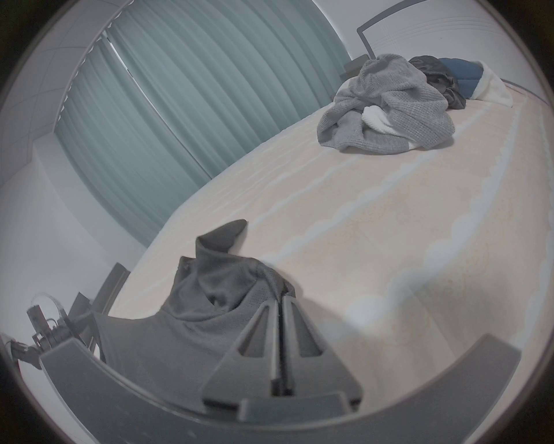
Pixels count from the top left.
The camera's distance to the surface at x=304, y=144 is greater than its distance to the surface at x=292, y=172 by 9 centimetres.
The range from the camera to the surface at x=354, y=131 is 17 centimetres.
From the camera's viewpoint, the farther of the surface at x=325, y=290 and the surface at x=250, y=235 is the surface at x=250, y=235.
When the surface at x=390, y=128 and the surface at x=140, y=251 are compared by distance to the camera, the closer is the surface at x=390, y=128.
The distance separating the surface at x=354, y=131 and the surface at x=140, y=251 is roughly 270 centimetres.
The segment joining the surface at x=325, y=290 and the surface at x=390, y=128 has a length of 20 centimetres.
